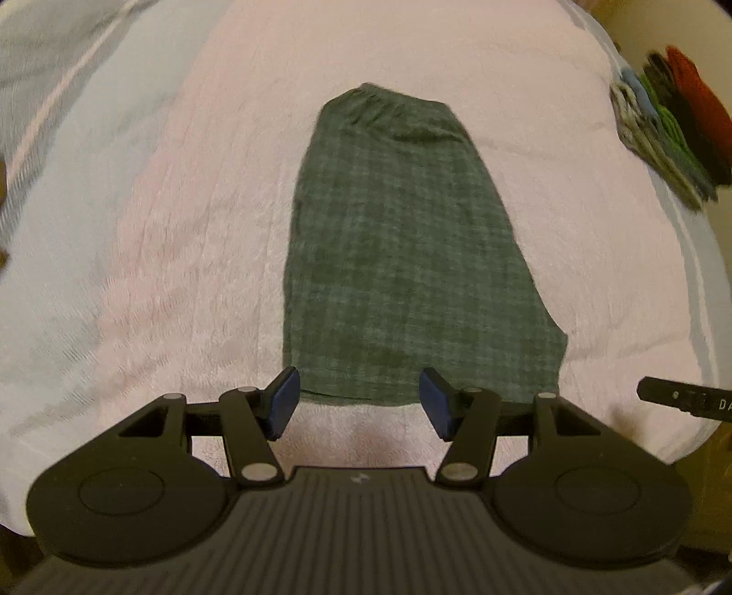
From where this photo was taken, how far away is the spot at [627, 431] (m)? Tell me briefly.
Roughly 0.313 meters.
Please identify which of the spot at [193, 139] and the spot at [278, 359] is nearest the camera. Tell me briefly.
The spot at [278, 359].
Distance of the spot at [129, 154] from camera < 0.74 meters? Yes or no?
yes
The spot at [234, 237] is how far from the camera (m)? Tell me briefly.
It's roughly 0.310 meters from the lens.
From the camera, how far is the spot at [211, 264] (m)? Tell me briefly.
The camera is 0.299 meters from the spot at [211, 264].
